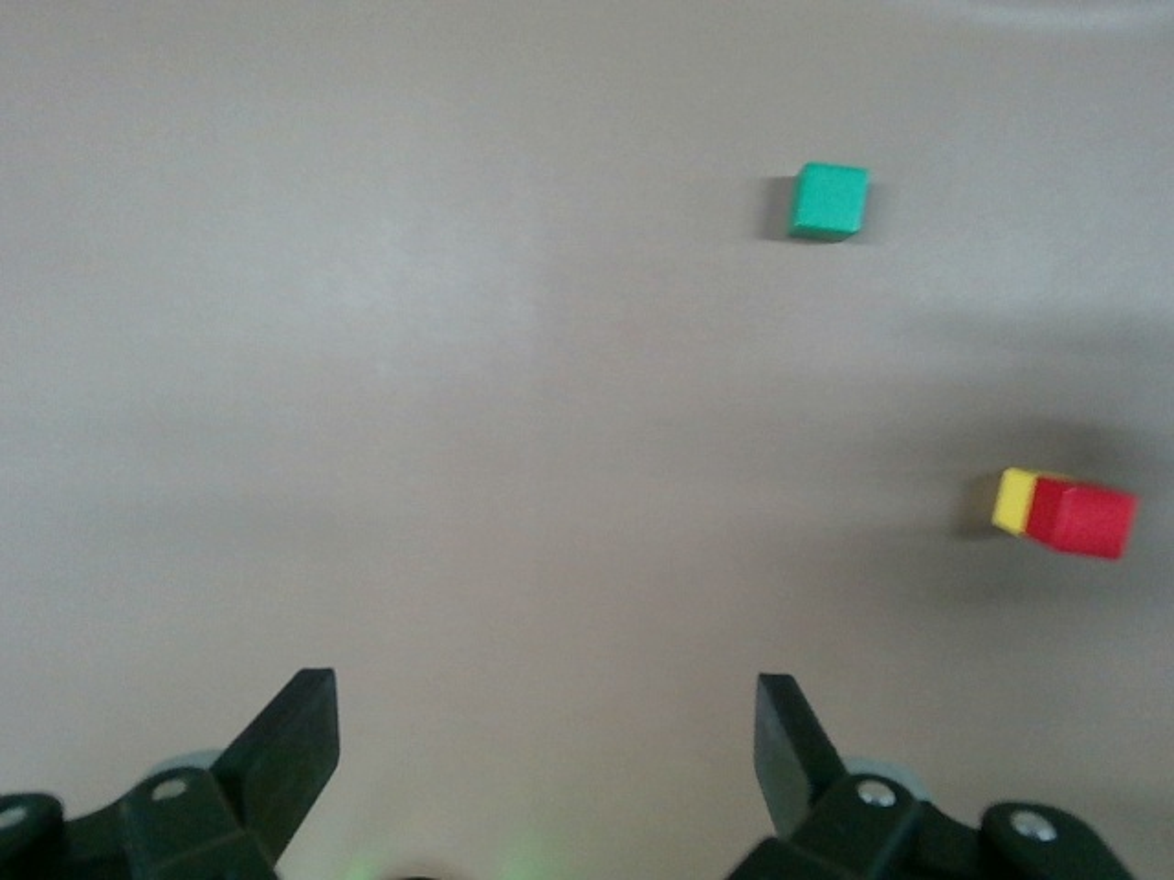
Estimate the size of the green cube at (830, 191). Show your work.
True size ≈ 5.5 cm
Edge pixels: (825, 238), (833, 165)
Apparent size = sqrt((833 - 825)^2 + (238 - 165)^2) = 73 px
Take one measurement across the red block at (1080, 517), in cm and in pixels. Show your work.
True size ≈ 5.0 cm
Edge pixels: (1074, 552), (1087, 485)
Apparent size = sqrt((1087 - 1074)^2 + (552 - 485)^2) = 68 px
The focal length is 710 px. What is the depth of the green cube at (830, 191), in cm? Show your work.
Distance = focal length * true size / apparent size = 710 * 5.5 / 73 = 53.5 cm
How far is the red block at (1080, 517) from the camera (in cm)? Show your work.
Distance = focal length * true size / apparent size = 710 * 5.0 / 68 = 52.2 cm
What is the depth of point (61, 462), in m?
0.702
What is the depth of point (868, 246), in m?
0.598
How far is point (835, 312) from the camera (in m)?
0.608
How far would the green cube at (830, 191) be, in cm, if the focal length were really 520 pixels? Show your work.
Distance = focal length * true size / apparent size = 520 * 5.5 / 73 = 39.2 cm
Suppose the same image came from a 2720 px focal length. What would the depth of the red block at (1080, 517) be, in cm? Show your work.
Distance = focal length * true size / apparent size = 2720 * 5.0 / 68 = 200.0 cm
